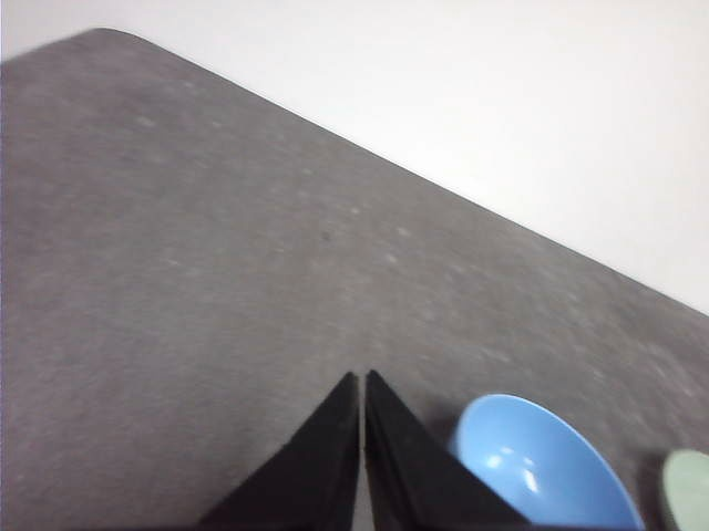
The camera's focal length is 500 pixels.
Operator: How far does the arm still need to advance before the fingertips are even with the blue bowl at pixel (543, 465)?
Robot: 0.184m.
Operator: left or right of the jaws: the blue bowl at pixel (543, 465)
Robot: Right.
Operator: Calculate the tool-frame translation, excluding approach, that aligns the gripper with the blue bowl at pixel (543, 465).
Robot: 0.128m to the right, then 0.190m down.
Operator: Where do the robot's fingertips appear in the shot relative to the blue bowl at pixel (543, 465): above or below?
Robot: Above.
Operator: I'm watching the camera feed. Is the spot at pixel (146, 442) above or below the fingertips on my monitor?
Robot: Below.
